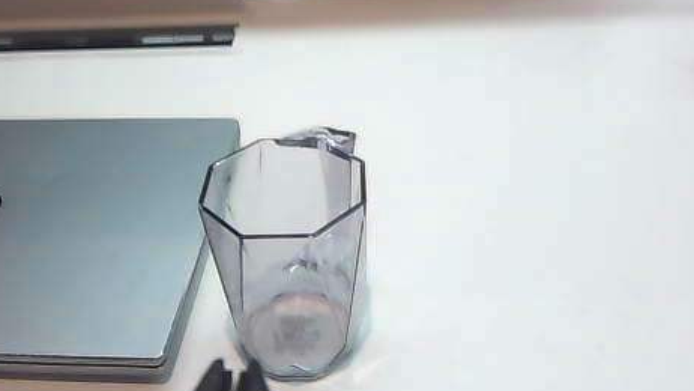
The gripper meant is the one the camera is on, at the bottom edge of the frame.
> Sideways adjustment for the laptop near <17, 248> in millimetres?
169 millimeters left
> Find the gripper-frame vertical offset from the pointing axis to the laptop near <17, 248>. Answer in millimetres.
202 millimeters down
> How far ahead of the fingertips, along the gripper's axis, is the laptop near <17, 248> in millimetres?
250 millimeters
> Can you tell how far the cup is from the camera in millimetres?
373 millimeters
